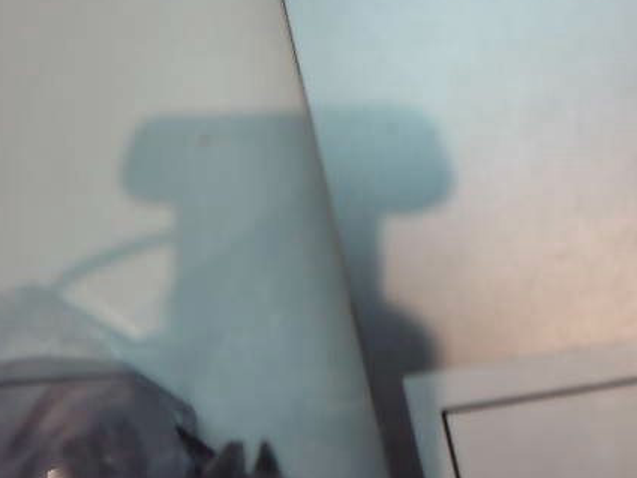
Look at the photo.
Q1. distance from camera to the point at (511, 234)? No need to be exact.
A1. 15 centimeters

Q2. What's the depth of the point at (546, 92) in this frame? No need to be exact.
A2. 15 centimeters

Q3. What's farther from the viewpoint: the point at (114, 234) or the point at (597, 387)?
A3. the point at (114, 234)

